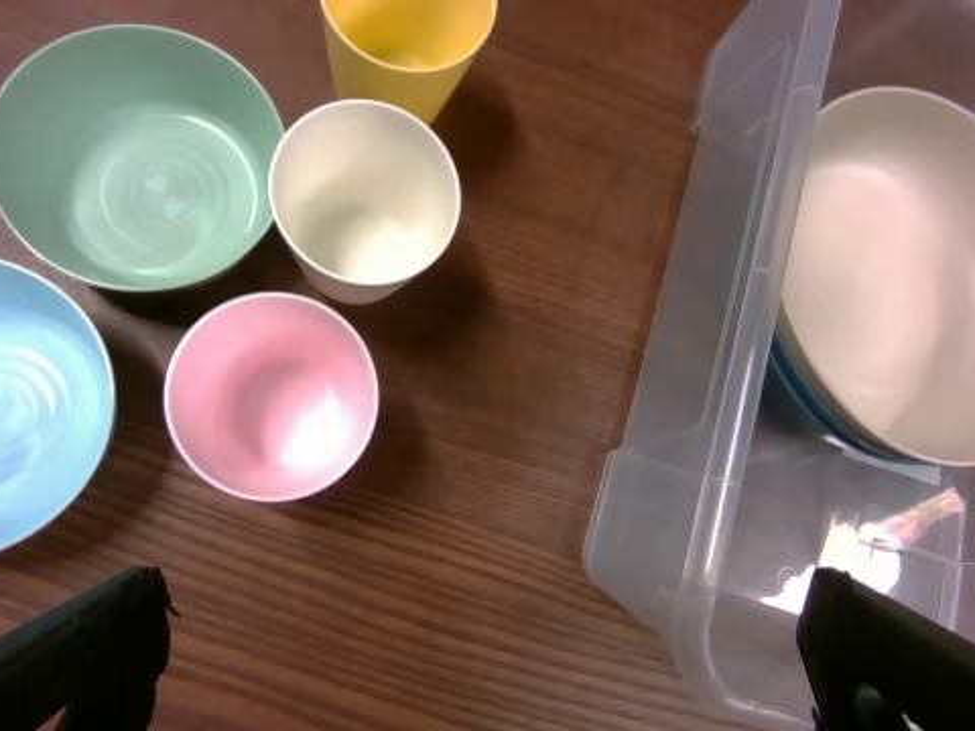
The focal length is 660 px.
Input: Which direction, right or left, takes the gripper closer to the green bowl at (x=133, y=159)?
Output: Left.
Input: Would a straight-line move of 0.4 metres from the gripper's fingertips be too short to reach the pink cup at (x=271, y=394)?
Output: No.
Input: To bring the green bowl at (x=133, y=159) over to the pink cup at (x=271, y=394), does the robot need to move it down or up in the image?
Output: Down.
